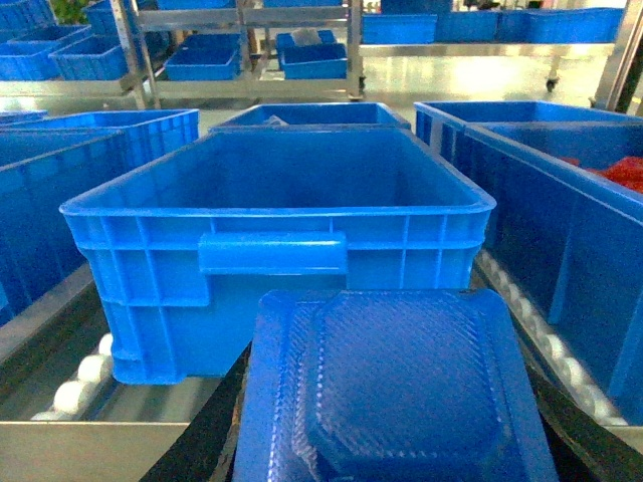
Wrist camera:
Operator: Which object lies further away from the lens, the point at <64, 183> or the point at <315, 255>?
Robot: point at <64, 183>
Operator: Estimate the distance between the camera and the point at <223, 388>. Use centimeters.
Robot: 7.0
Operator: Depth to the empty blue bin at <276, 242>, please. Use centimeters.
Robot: 27.1
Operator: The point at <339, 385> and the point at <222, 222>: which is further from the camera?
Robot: point at <222, 222>
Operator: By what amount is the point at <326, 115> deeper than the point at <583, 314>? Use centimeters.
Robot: 71.7
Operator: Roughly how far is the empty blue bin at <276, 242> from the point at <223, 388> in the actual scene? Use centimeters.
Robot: 20.4
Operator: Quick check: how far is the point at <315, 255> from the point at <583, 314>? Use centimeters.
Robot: 27.2
